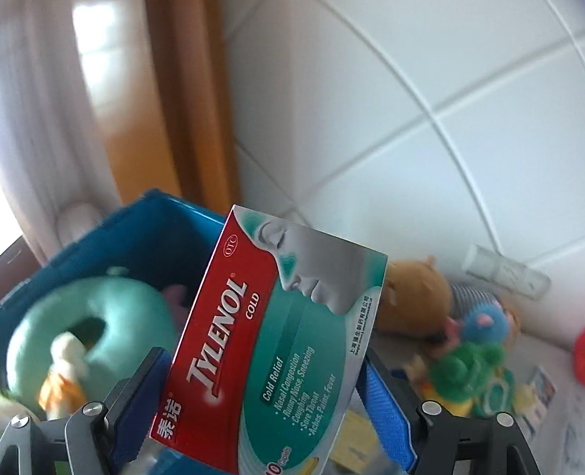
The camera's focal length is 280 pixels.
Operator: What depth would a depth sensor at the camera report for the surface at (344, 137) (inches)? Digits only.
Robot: 22.4
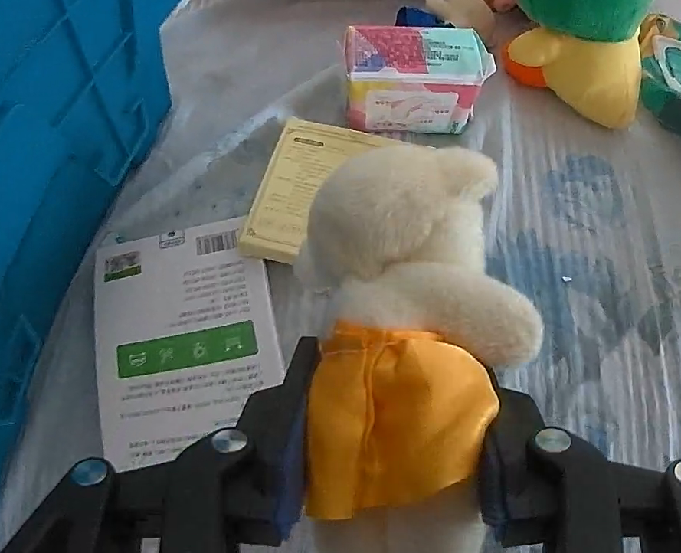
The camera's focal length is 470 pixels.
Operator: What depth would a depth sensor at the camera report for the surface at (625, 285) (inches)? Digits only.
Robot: 10.4
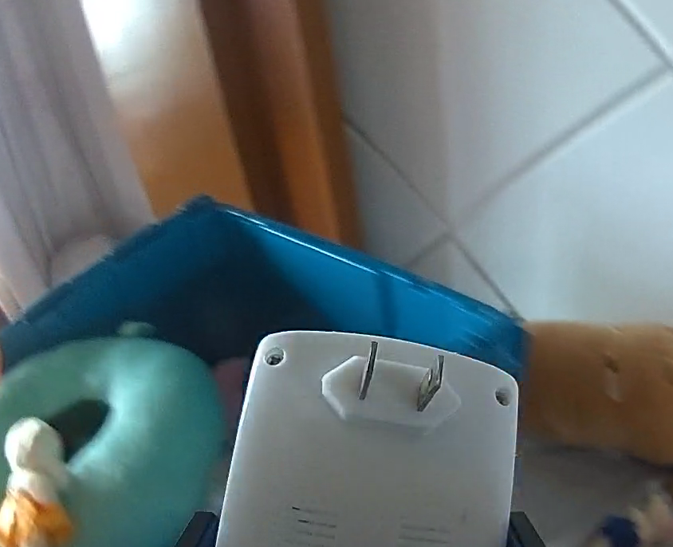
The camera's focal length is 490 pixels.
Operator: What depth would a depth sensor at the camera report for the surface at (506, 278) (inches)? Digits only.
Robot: 28.1
